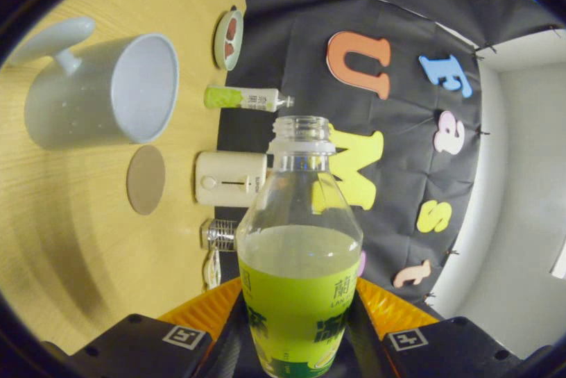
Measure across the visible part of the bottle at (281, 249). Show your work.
Physical size ≈ 5.4 cm
Edge pixels: (236, 249), (361, 249)
Size in pixels = 361 - 236 = 125 px
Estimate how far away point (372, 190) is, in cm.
92.6
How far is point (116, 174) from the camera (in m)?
0.194
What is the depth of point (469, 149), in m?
1.005
